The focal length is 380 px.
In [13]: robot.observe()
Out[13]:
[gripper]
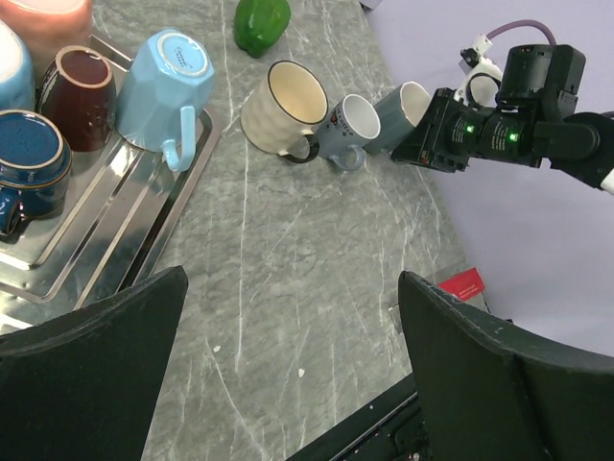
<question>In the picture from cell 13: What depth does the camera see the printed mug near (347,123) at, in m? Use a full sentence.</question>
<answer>Along the camera's viewing axis, the printed mug near (347,123) is 0.491 meters out.</answer>
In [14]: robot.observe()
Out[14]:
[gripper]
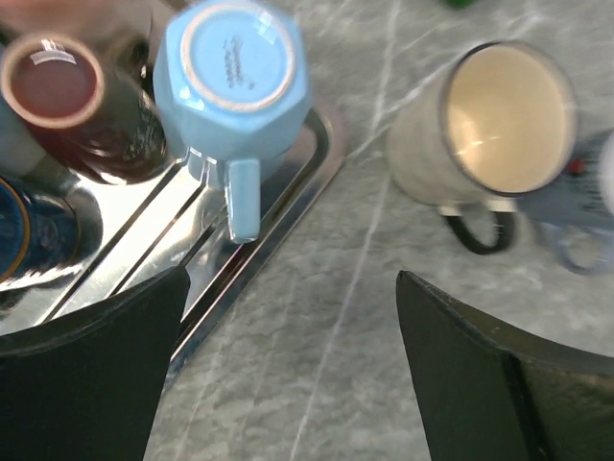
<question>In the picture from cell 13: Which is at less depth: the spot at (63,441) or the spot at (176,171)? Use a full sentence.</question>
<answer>Checking the spot at (63,441) against the spot at (176,171), the one with less depth is the spot at (63,441).</answer>
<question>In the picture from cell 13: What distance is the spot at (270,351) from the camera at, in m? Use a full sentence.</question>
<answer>The distance from the camera to the spot at (270,351) is 0.421 meters.</answer>
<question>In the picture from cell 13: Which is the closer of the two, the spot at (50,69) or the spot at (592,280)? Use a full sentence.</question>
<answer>Depth-wise, of the spot at (50,69) and the spot at (592,280), the nearer is the spot at (50,69).</answer>
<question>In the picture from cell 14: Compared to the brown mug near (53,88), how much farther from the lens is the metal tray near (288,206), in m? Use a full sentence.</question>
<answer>Depth-wise, the metal tray near (288,206) exceeds the brown mug near (53,88) by 0.104 meters.</answer>
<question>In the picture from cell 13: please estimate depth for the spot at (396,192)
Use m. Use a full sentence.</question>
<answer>The range from the camera to the spot at (396,192) is 0.649 meters.</answer>
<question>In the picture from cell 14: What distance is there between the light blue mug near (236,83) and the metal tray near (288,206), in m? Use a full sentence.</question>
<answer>The distance separating the light blue mug near (236,83) and the metal tray near (288,206) is roughly 0.120 meters.</answer>
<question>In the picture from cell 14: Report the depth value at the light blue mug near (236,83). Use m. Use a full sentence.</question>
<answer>The light blue mug near (236,83) has a depth from the camera of 0.156 meters.</answer>
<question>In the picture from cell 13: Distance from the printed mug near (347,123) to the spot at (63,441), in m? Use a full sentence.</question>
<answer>Taking depth into account, the spot at (63,441) and the printed mug near (347,123) are 0.466 meters apart.</answer>
